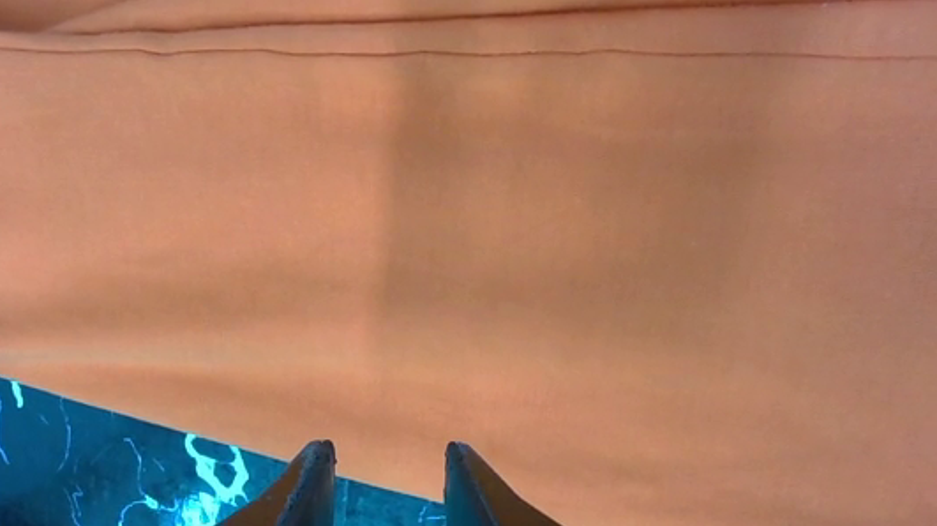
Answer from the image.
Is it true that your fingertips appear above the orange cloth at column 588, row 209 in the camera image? no
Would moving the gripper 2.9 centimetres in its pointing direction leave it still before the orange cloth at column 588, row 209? yes
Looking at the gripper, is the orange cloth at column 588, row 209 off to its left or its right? right
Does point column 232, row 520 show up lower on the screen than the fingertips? yes
